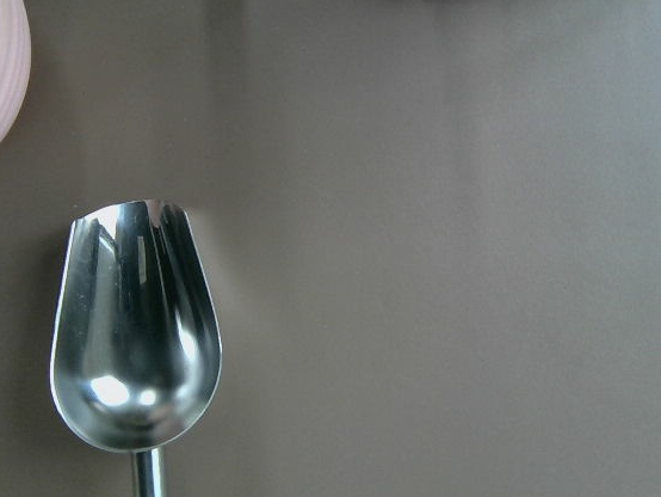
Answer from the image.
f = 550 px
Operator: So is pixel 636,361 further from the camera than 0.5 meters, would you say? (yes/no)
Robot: no
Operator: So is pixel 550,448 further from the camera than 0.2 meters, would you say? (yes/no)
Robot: yes
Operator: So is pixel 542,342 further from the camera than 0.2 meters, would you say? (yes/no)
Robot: yes
